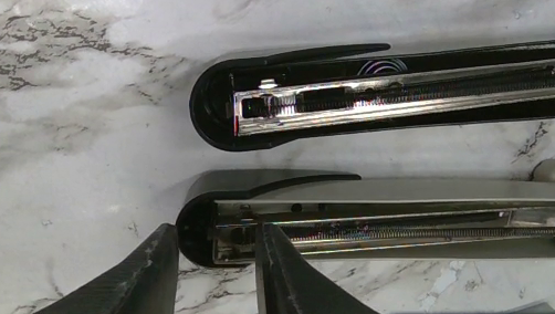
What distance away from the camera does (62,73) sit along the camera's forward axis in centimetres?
15.2

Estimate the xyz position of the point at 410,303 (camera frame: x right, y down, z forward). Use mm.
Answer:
(57, 63, 207)

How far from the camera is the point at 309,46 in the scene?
0.532 feet

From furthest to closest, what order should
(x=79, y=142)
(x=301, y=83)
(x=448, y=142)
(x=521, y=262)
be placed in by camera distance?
(x=521, y=262)
(x=448, y=142)
(x=79, y=142)
(x=301, y=83)

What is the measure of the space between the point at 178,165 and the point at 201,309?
6.3 cm

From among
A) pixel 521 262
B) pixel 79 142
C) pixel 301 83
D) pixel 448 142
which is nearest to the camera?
pixel 301 83

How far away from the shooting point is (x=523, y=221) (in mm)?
173

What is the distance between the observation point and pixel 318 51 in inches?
5.87

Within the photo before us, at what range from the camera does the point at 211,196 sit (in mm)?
158

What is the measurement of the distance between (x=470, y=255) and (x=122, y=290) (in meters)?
0.130

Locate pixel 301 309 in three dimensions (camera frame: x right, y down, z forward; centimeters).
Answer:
(0.4, 2.6, 8.0)

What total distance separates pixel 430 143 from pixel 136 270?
0.124 metres

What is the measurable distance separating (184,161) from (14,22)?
0.229 ft

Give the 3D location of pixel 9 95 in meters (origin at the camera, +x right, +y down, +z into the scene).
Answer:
(-0.088, -0.020, 0.151)

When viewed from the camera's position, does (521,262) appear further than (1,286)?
Yes

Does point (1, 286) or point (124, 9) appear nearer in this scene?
point (124, 9)

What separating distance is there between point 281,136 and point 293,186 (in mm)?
31

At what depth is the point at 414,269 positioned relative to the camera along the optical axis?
0.660 feet

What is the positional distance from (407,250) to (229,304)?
0.074m

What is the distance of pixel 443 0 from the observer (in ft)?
0.540

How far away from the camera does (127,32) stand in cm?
15.1

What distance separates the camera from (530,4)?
0.170 meters

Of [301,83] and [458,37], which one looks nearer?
[301,83]
